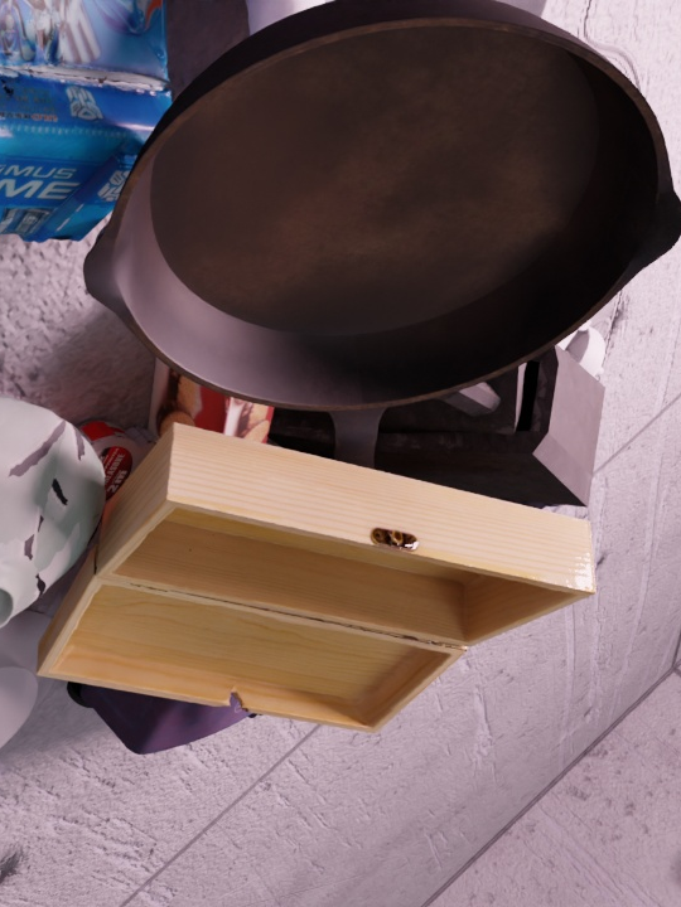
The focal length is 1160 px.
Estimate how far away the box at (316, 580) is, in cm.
68.9
